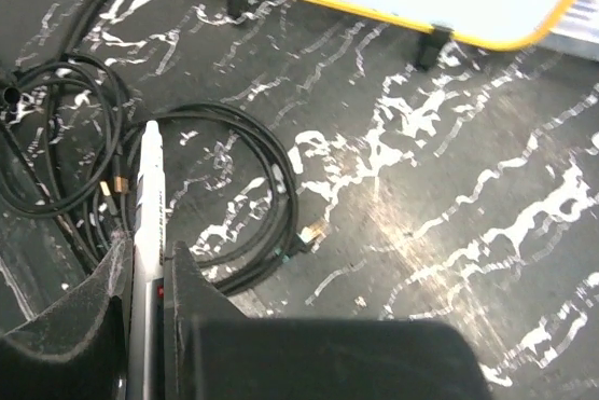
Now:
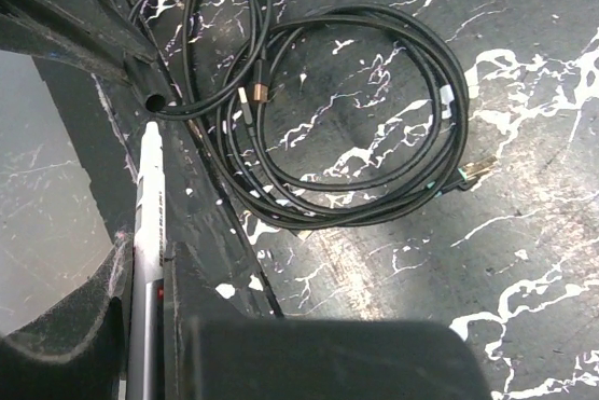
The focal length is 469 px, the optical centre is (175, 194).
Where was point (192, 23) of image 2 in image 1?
[52, 125]
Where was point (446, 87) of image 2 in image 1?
[275, 166]
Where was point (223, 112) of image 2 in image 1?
[89, 206]
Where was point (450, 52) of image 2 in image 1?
[274, 136]
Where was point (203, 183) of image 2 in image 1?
[78, 277]
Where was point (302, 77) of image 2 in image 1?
hidden
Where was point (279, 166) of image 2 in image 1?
hidden
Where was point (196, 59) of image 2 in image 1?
[59, 159]
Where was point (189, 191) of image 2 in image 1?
[65, 286]
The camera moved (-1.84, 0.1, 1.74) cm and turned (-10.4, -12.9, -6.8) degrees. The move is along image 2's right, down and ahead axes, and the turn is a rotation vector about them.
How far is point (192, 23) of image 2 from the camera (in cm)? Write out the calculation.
Same point in image 1: (52, 125)
Lens distortion: small
Without the rotation = (52, 125) rotated by (10.4, 12.9, 6.8) degrees = (171, 30)
Shift in x = 171 - 192 = -21 px
Pixels from centre = 171 - 175 = -4 px
Depth = (focal length * move right - pixels from centre * move ahead) / shift = (469 * (-1.84) - (-4) * 1.74) / (-21) = (-862.96 - (-6.96)) / (-21) = -856 / (-21) = 40.8 cm
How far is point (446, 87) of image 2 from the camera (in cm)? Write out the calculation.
Same point in image 1: (275, 166)
Lens distortion: small
Without the rotation = (275, 166) rotated by (10.4, 12.9, 6.8) degrees = (406, 93)
Shift in x = 406 - 446 = -40 px
Pixels from centre = 406 - 175 = 231 px
Depth = (focal length * move right - pixels from centre * move ahead) / shift = (469 * (-1.84) - 231 * 1.74) / (-40) = (-862.96 - 401.94) / (-40) = -1264.9 / (-40) = 31.6 cm
